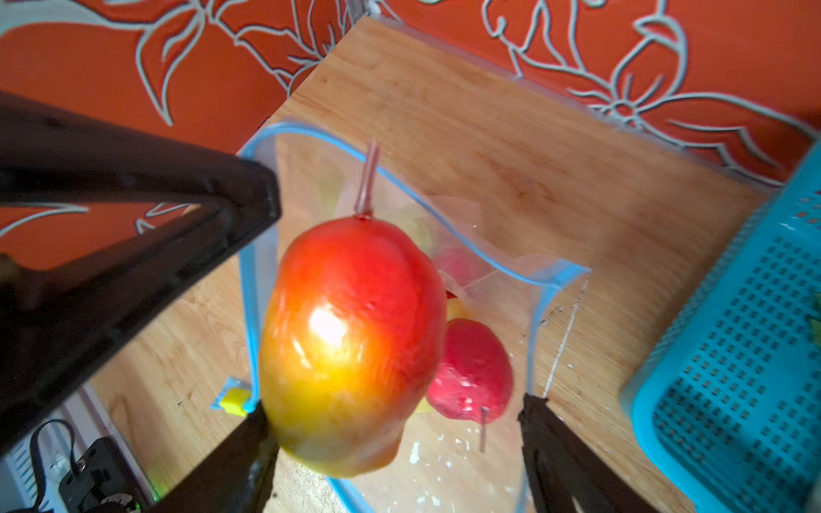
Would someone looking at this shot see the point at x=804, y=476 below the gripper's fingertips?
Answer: yes
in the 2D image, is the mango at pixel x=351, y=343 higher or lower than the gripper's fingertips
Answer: higher
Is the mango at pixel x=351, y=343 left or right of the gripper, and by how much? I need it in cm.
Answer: left by 1.0 centimetres
